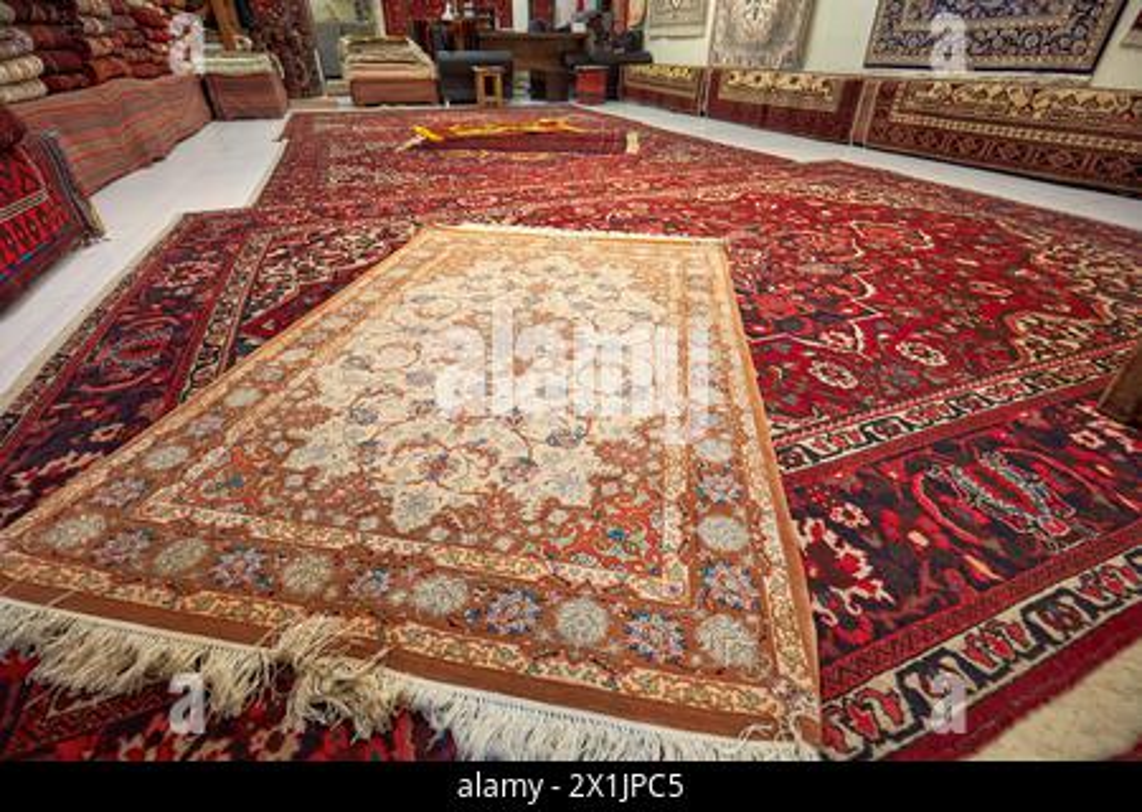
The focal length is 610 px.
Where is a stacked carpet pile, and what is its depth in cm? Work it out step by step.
Position in the image: (120, 123)
Edges: (31, 128), (206, 107)
Span in the image = √((206 − 31)² + (128 − 107)²) = 176 px
Physical span ≈ 125.9 cm
Depth = focal length × physical span / span in the image = 610 × 125.9 / 176 = 436.4 cm
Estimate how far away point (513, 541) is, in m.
1.978
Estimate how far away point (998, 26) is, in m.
4.691
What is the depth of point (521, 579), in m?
1.917
